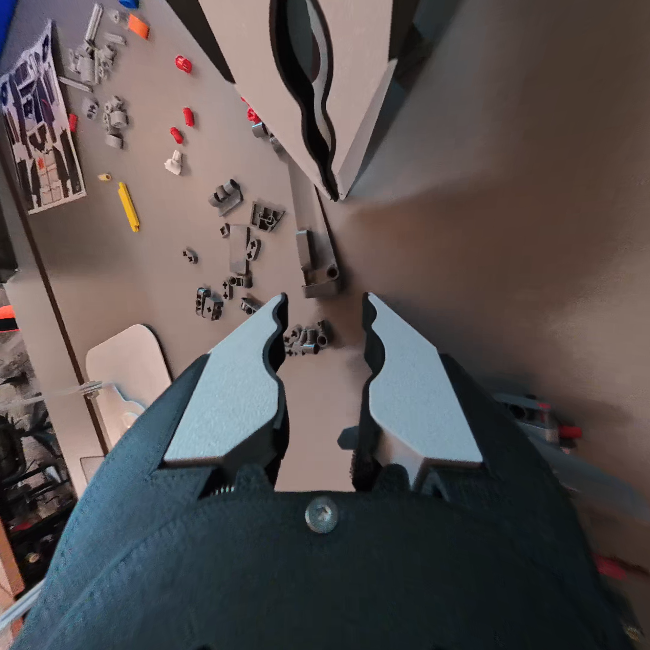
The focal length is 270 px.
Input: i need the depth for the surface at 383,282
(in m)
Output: Roughly 0.149 m.
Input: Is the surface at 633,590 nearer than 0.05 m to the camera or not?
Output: no
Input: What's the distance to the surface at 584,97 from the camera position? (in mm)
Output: Estimated at 102 mm.
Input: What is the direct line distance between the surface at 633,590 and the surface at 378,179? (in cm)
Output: Around 22.0 cm, point to point.
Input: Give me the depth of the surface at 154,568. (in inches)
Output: Approximately 1.7 in.
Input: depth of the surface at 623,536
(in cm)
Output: Somewhere near 11.7 cm.
